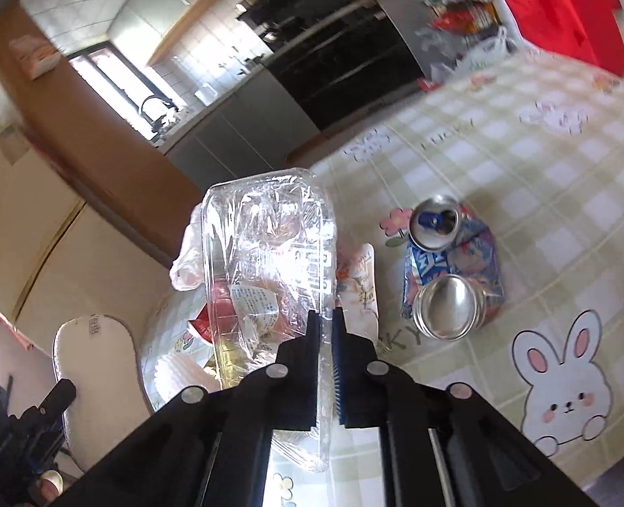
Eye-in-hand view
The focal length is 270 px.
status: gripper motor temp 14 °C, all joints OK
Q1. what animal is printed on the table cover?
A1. a white rabbit

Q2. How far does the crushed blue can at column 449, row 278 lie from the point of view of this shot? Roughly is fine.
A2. From the viewpoint of this photo, the crushed blue can at column 449, row 278 is 182 millimetres away.

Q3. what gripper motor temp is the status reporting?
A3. The gripper motor temp is 14 °C.

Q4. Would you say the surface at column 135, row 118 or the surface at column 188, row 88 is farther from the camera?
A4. Of the surface at column 135, row 118 and the surface at column 188, row 88, the camera is farther from the surface at column 188, row 88.

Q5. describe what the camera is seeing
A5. A black gripper is at a clear plastic container over a checked tablecloth, with a crushed can and other packaging on the table and a kitchen behind.

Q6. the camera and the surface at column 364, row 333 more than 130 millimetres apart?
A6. yep

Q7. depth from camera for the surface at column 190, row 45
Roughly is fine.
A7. The surface at column 190, row 45 has a depth from the camera of 1783 millimetres.

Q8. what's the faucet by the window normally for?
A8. It supplies running water at the sink.

